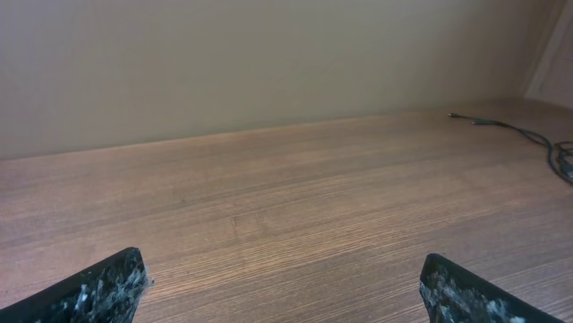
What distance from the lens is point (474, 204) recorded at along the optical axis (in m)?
0.414

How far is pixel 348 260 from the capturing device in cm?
32.2

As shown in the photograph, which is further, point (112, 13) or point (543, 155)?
point (543, 155)

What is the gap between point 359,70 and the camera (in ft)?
2.206

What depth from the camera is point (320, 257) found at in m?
0.326

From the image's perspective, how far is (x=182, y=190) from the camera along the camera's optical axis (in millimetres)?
435

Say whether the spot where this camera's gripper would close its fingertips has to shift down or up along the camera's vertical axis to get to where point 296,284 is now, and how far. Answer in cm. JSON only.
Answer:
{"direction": "down", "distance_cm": 9.0}

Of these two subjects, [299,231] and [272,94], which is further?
[272,94]

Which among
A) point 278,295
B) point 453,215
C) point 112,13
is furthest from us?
point 112,13

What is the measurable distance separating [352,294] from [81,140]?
1.832 ft

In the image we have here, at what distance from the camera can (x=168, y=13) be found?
50.1cm

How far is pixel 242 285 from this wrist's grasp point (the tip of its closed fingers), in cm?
22.2

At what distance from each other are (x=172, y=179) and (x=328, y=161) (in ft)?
0.863

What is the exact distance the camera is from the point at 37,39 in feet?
1.504

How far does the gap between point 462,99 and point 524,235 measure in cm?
57.1

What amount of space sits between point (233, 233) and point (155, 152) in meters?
0.282

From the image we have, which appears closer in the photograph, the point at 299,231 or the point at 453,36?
the point at 299,231

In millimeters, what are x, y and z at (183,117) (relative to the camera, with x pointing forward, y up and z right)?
(595, 93, -212)

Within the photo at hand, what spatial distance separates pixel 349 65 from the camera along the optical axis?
25.93 inches

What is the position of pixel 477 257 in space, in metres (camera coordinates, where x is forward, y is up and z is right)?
(0.327, -0.108, 0.216)

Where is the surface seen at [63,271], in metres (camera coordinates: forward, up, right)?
(0.303, -0.115, -0.237)

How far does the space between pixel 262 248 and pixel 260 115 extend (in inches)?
14.71

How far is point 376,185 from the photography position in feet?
1.492

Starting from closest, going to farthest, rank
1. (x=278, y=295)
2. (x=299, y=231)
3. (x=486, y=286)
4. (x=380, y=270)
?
(x=486, y=286), (x=278, y=295), (x=380, y=270), (x=299, y=231)

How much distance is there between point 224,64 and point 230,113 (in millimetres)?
103

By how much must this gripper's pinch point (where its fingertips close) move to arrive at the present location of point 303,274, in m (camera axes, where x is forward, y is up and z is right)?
(0.209, -0.084, 0.017)

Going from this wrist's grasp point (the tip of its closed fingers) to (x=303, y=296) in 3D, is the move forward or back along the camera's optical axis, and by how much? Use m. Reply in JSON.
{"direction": "forward", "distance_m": 0.187}
